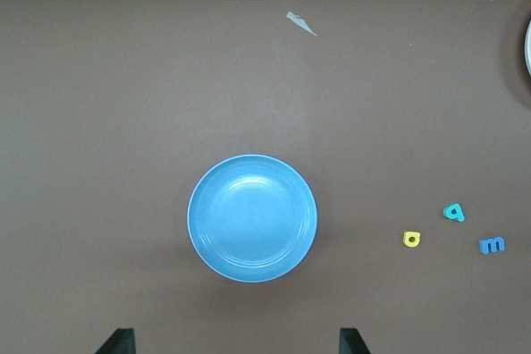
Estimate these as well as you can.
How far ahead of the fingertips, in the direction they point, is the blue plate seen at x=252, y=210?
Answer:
The blue plate seen at x=252, y=210: 38.5 centimeters.
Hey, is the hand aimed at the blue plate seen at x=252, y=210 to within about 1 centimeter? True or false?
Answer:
False.
